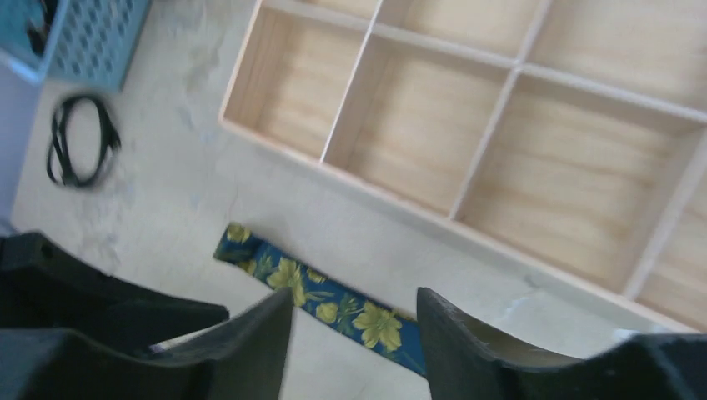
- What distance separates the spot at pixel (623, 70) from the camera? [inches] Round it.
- around 10 in
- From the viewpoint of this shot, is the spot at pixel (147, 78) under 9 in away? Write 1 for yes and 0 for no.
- 0
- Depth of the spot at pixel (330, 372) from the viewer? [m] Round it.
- around 0.33 m
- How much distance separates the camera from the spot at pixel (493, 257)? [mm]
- around 282 mm
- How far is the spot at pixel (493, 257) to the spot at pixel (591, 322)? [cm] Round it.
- around 8 cm
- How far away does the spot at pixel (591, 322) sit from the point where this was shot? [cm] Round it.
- around 26 cm
